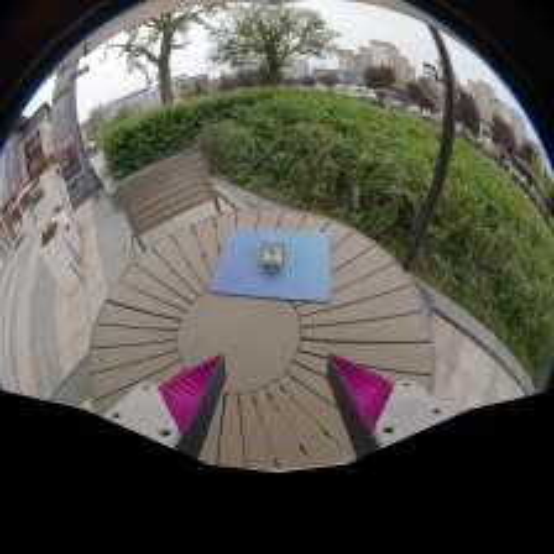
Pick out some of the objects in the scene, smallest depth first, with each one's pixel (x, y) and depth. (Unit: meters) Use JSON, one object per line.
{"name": "small glass jar", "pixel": [273, 253], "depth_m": 0.475}
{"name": "blue mat", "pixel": [307, 273], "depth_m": 0.477}
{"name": "brown slatted chair", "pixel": [171, 186], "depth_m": 0.920}

